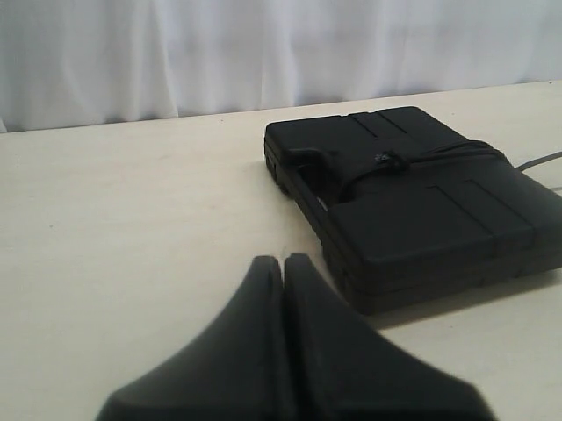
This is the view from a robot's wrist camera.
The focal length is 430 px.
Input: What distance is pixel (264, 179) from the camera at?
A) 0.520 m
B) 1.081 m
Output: A
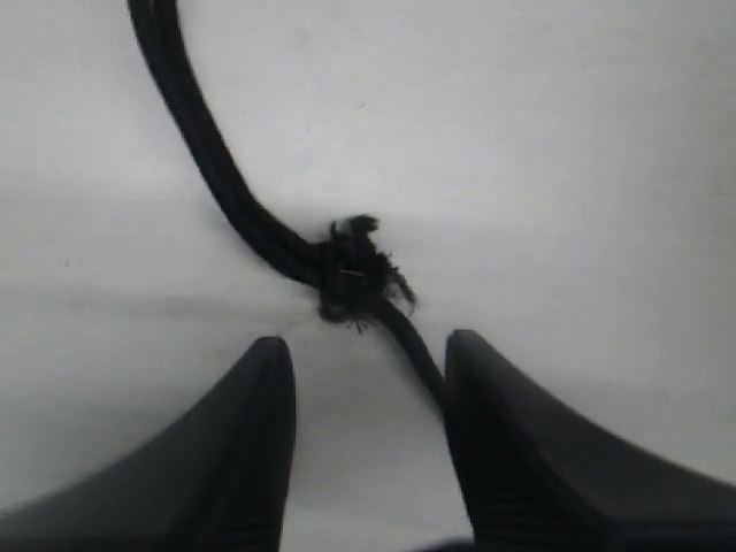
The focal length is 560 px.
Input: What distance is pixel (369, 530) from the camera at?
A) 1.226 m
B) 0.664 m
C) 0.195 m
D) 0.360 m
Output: C
